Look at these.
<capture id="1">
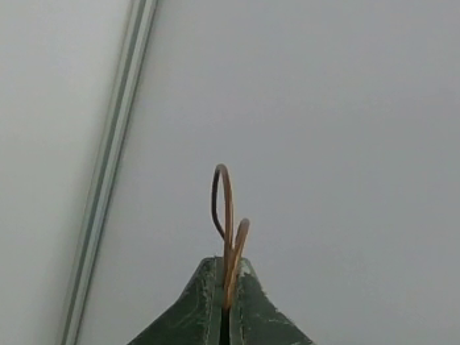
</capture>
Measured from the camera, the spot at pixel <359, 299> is 28.4 in away.
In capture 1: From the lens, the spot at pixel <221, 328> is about 3.7 in away.
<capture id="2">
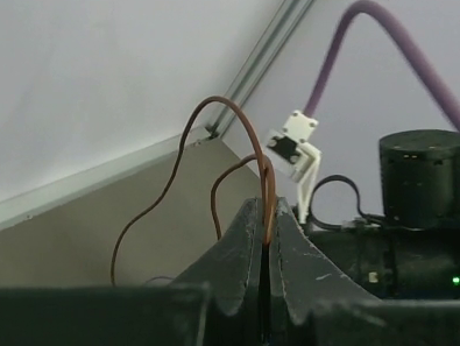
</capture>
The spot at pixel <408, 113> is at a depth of 24.1 in.
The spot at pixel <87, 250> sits 19.2 in from the camera.
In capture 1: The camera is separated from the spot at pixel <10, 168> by 25.2 in.
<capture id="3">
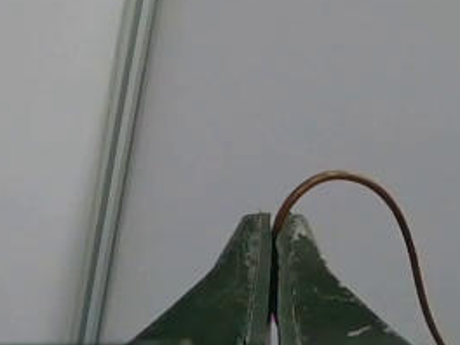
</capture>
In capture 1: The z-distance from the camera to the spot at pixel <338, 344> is 29.2 in.
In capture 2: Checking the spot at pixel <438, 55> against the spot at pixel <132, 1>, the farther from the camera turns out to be the spot at pixel <438, 55>.
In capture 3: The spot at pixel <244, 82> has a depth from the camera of 31.1 in.
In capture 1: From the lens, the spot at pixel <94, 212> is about 32.6 in away.
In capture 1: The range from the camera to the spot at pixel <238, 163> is 29.7 in.
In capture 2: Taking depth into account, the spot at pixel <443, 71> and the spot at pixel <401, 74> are 2.1 in apart.
